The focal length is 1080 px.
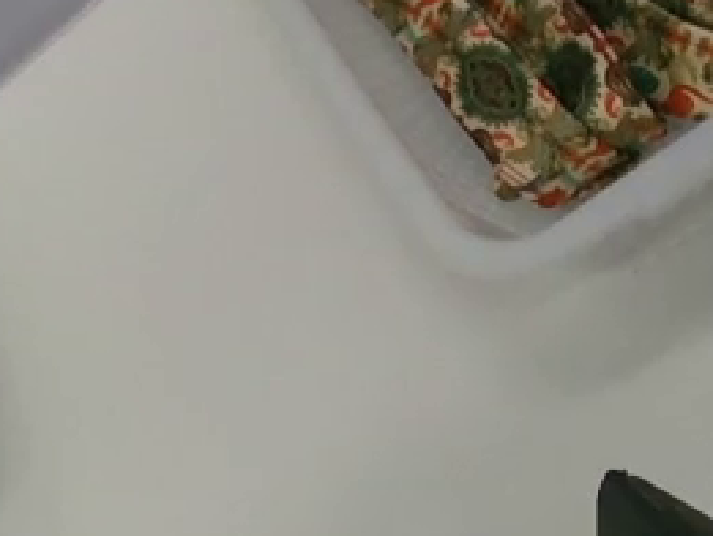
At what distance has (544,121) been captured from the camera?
0.416m

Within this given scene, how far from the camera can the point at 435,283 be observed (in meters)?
0.477

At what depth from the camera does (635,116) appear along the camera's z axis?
0.409 meters

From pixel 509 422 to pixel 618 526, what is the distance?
0.996ft

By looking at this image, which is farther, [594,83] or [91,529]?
[91,529]

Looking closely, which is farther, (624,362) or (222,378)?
(222,378)

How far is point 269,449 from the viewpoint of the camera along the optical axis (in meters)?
0.483

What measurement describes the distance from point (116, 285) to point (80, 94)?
0.131 metres

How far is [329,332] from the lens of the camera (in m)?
0.492

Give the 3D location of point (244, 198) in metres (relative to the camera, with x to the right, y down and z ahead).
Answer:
(-0.056, -0.034, 0.543)

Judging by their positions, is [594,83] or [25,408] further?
[25,408]

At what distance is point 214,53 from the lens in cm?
59.0

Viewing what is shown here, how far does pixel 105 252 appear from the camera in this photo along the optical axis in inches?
22.51

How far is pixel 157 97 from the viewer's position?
0.597 m

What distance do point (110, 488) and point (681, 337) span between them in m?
0.274

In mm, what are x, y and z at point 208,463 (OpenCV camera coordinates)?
(-69, 91, 494)

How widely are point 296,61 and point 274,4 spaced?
4.83 inches

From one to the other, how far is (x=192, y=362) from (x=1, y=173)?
198 millimetres

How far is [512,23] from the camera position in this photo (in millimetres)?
450

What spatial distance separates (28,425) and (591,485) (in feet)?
0.970

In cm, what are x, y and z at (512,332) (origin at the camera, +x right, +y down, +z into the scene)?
(6.4, 2.7, 45.2)
